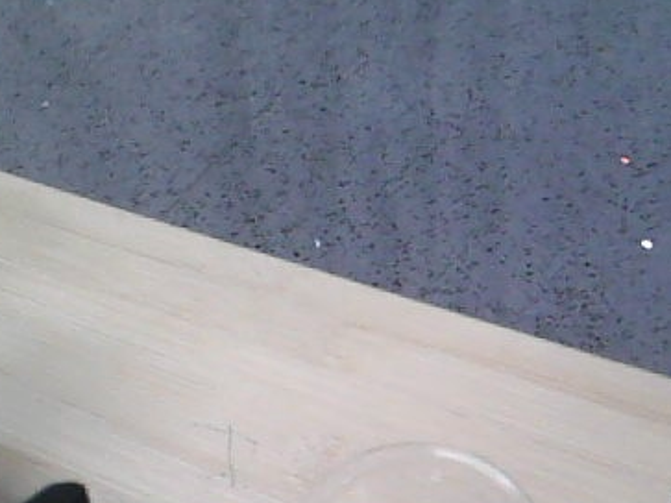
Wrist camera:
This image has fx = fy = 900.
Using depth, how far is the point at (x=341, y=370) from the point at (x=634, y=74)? About 22.1 cm apart.
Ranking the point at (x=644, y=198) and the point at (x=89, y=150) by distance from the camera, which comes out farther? Farther: the point at (x=89, y=150)
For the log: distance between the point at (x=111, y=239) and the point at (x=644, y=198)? That's roughly 20.1 cm.
